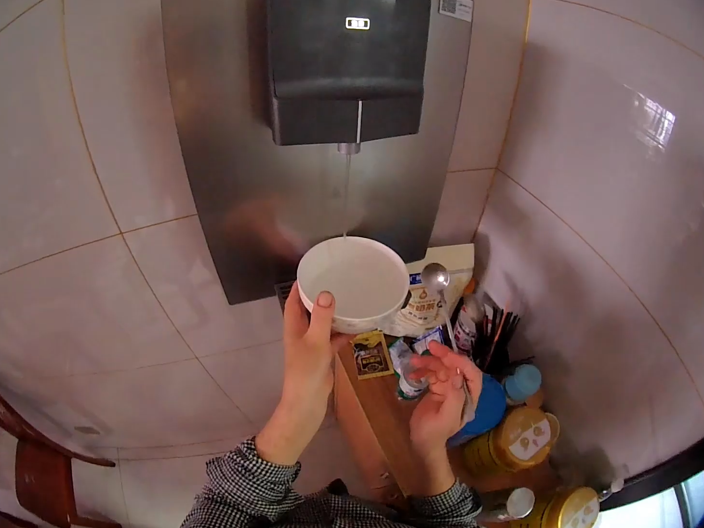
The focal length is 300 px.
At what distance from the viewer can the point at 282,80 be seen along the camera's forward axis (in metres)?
0.20

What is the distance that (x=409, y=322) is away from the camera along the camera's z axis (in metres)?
0.73

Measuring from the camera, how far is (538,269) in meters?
0.55

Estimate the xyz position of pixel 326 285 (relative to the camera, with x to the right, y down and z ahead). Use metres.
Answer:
(-0.033, 0.028, 0.381)

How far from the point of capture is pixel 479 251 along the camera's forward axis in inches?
28.67

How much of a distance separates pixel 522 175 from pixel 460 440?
1.798ft

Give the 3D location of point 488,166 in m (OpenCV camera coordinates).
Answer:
(0.302, -0.208, 0.575)

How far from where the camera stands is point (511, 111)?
48.5cm

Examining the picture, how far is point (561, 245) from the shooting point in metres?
0.50

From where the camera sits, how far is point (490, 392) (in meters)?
0.51

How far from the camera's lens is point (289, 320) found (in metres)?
0.33

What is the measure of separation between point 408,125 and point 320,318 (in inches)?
8.34

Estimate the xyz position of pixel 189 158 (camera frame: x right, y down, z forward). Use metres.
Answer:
(-0.162, -0.105, 0.252)

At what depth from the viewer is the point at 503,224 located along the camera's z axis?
62.8 centimetres

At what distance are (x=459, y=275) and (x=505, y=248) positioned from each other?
13.6 cm
